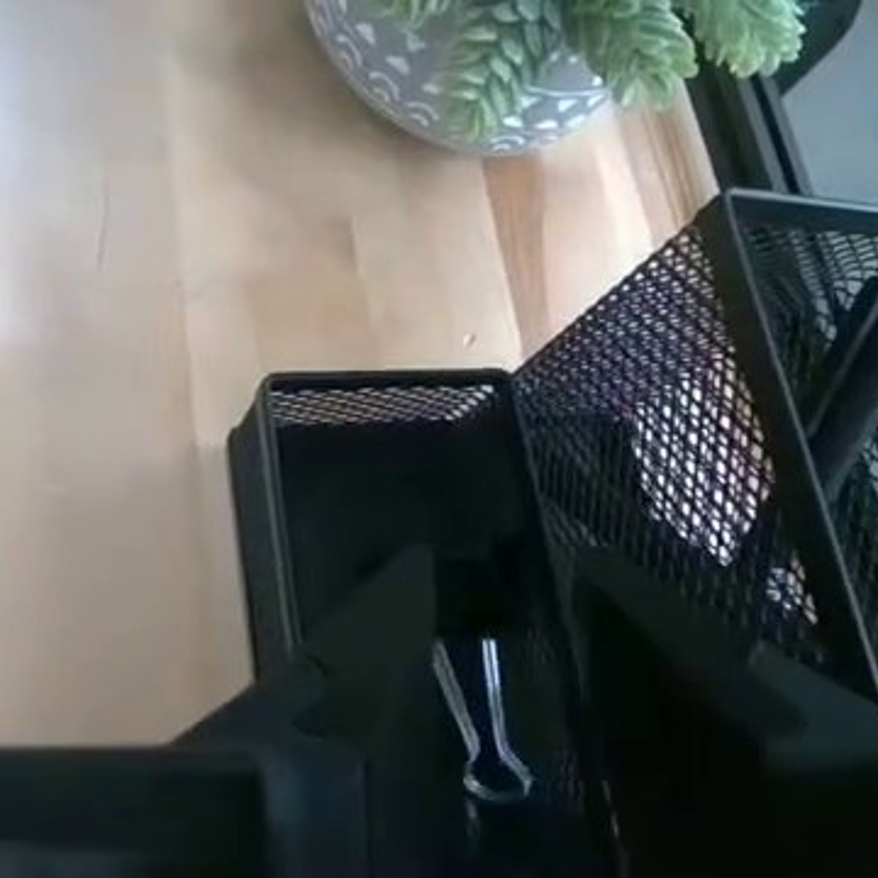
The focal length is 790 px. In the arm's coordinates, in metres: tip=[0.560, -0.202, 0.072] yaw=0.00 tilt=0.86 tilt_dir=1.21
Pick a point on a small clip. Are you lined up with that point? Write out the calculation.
Small clip: pixel (484, 708)
Spot straight below the gripper: (366, 652)
Gap right in the picture ≈ 0.019 m
Gap up in the picture ≈ -0.012 m
Picture right, in the arm's axes = (cos(yaw), sin(yaw)) = (cos(0.00), sin(0.00)) = (1.000, 0.000)
Picture up, in the arm's axes = (-sin(yaw), cos(yaw)) = (0.000, 1.000)
Move = gap right × picture right + gap up × picture up = 0.019 × (1.000, 0.000) + (-0.012) × (0.000, 1.000) = (0.019, -0.012) m
New position = tip + move = (0.560, -0.202) + (0.019, -0.012) = (0.579, -0.214) m
Distance to move = √(0.019² + (-0.012)²) = 0.022 m
Lined up (within 0.02 m)? 0.022 ≥ 0.02, so no
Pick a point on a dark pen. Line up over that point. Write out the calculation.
Dark pen: pixel (864, 367)
Spot straight below the gripper: (366, 652)
Gap right in the picture ≈ 0.055 m
Gap up in the picture ≈ 0.035 m
Picture right, in the arm's axes = (cos(yaw), sin(yaw)) = (cos(0.00), sin(0.00)) = (1.000, 0.000)
Picture up, in the arm's axes = (-sin(yaw), cos(yaw)) = (0.000, 1.000)
Move = gap right × picture right + gap up × picture up = 0.055 × (1.000, 0.000) + 0.035 × (0.000, 1.000) = (0.055, 0.035) m
New position = tip + move = (0.560, -0.202) + (0.055, 0.035) = (0.615, -0.167) m
Distance to move = √(0.055² + 0.035²) = 0.065 m
Lined up before the move (within 0.02 m)? 0.065 ≥ 0.02, so no
